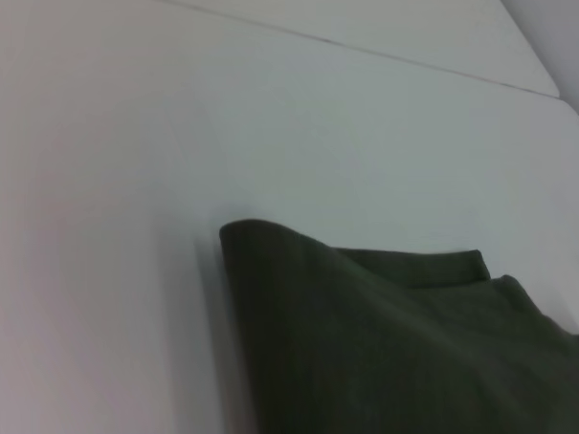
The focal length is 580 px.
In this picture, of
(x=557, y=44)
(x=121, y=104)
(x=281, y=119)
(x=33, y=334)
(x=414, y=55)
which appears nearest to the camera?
(x=33, y=334)

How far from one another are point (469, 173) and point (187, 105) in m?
0.242

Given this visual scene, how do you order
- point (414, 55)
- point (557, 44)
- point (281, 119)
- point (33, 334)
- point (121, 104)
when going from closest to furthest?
point (33, 334)
point (121, 104)
point (281, 119)
point (414, 55)
point (557, 44)

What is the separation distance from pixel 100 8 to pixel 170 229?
0.409ft

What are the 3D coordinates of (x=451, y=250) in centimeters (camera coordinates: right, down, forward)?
(10.0, 2.1, 36.5)

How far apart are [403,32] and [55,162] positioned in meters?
0.374

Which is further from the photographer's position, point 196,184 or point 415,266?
point 415,266

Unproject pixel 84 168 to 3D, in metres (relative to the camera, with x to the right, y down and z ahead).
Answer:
(-0.080, -0.019, 0.229)

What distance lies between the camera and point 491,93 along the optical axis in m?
0.571

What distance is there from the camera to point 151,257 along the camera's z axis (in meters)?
0.226

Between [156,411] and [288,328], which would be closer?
[156,411]

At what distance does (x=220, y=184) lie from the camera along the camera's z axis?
27.1cm

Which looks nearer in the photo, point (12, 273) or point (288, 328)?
point (12, 273)

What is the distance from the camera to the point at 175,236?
0.784 feet

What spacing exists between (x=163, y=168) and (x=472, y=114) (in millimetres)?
341

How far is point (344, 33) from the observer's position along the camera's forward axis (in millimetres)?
436

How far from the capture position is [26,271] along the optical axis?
0.193 metres

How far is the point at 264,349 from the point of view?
0.236 m

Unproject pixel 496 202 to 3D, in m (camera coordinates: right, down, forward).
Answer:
(0.155, -0.011, 0.444)

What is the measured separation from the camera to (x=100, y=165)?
23.4 cm

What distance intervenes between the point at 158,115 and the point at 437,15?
41.5 centimetres

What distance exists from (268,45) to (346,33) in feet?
0.328

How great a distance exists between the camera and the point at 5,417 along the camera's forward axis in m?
0.167
